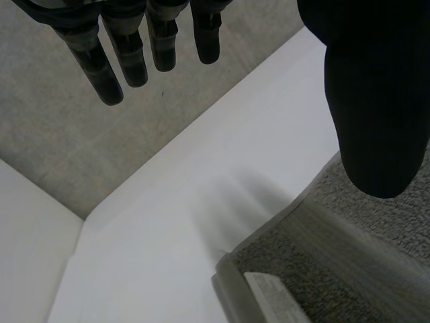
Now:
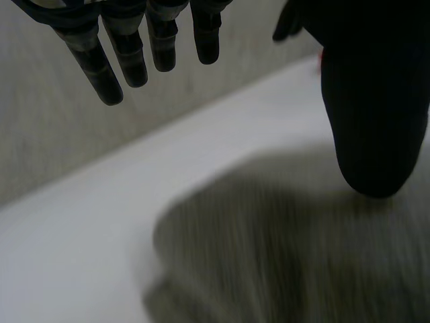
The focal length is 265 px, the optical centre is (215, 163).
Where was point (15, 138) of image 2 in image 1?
[155, 87]
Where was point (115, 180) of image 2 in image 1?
[267, 99]
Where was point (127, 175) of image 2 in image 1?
[279, 91]
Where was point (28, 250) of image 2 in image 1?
[224, 168]
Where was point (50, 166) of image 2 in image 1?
[186, 108]
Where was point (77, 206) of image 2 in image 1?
[243, 128]
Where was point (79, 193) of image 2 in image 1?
[233, 120]
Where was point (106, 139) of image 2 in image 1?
[228, 72]
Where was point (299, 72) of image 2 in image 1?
out of view
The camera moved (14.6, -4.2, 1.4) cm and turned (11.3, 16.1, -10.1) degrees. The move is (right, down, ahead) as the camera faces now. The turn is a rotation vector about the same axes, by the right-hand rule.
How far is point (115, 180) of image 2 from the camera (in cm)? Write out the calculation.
Same point in image 1: (267, 99)
Lens distortion: small
Corrected for the turn = (267, 99) rotated by (-11.3, -16.1, 10.1) degrees = (197, 156)
Shift in x = 197 - 115 = 82 px
Pixels from centre = 197 - 215 = -18 px
Depth = (focal length · move right - pixels from centre · move ahead) / shift = (265 · 14.6 - (-18) · 1.4) / 82 = (3869 - (-25.2)) / 82 = 3894.2 / 82 = 47.5 cm
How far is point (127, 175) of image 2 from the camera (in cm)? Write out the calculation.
Same point in image 1: (279, 91)
Lens distortion: small
Corrected for the turn = (279, 91) rotated by (-11.3, -16.1, 10.1) degrees = (209, 151)
Shift in x = 209 - 127 = 82 px
Pixels from centre = 209 - 215 = -6 px
Depth = (focal length · move right - pixels from centre · move ahead) / shift = (265 · 14.6 - (-6) · 1.4) / 82 = (3869 - (-8.4)) / 82 = 3877.4 / 82 = 47.3 cm
